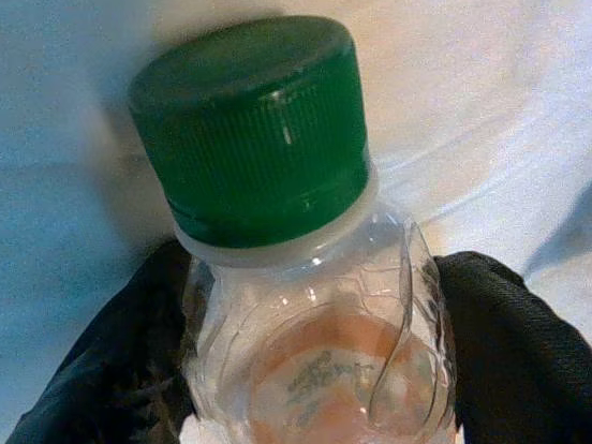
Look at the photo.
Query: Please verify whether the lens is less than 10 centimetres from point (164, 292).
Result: Yes.
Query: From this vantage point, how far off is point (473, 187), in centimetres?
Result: ~12.6 centimetres.
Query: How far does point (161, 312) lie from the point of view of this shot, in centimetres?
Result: ~7.4 centimetres.
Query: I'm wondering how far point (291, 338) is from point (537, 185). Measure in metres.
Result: ~0.102 metres.
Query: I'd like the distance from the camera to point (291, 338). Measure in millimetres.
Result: ~83 millimetres.
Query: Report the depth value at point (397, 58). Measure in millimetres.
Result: ~85 millimetres.
